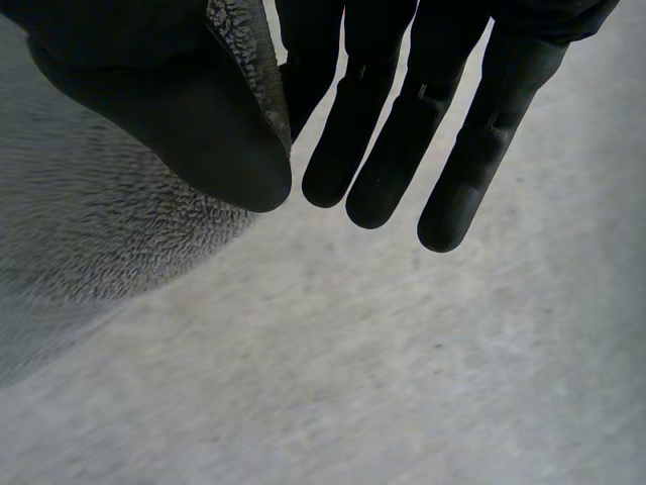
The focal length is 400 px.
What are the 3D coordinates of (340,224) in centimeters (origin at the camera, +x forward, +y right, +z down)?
(66.2, 3.5, -2.4)

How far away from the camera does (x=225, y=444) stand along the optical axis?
61.2 centimetres

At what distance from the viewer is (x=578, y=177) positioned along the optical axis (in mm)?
881

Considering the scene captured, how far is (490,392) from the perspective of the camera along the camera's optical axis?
0.824m

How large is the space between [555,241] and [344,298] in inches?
20.58

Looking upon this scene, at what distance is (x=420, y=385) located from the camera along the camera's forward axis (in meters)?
0.752

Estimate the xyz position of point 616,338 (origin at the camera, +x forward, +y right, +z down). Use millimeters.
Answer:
(978, 738, 248)

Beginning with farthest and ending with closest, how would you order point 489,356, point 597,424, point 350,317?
point 597,424 → point 489,356 → point 350,317

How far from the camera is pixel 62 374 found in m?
0.520

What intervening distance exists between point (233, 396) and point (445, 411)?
1.406ft

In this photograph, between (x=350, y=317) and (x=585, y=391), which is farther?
(x=585, y=391)

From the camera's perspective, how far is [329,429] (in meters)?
0.681

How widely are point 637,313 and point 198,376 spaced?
3.532ft

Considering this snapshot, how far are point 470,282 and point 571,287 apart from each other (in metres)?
0.304

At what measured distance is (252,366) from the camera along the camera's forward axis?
2.038 ft

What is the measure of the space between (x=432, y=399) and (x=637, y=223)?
27.42 inches

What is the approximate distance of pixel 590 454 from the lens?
0.975m

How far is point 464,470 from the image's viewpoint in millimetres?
812

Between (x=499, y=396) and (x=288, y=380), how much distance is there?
48.2cm

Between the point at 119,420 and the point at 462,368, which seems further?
the point at 462,368

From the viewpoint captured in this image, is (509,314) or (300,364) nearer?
(300,364)

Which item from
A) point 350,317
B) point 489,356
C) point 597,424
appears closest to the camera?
point 350,317

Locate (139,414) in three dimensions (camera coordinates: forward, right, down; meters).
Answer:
(0.561, -0.255, 0.249)
